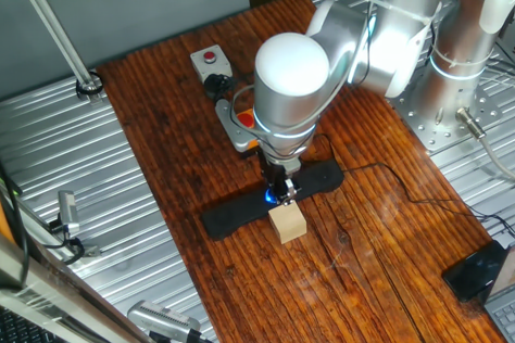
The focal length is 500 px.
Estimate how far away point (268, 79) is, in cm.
62.4
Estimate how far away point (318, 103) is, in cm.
68.7
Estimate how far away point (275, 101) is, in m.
0.657
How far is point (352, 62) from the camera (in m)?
0.707
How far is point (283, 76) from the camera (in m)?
0.607
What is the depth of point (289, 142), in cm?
75.3
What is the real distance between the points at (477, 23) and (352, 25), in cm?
36.0
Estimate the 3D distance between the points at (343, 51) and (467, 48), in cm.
42.8
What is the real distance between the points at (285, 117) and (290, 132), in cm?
4.1
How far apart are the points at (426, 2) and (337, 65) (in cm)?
14.4
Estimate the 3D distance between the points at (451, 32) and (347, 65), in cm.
39.7
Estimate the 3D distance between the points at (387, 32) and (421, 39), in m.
0.049
